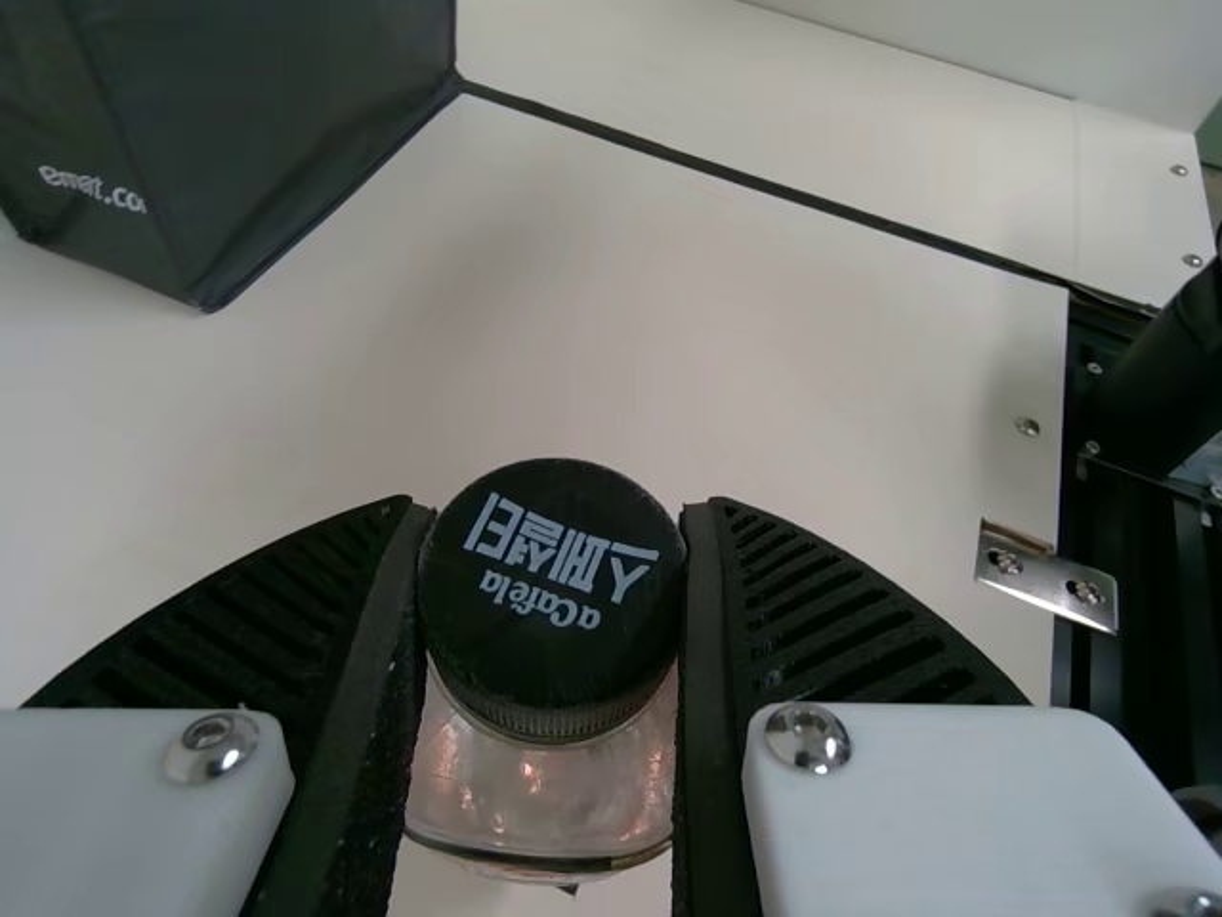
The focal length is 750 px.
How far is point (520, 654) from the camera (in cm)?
10.1
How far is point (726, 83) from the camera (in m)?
0.628
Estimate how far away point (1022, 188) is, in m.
0.581
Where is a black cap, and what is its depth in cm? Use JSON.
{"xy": [548, 591], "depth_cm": 10.5}
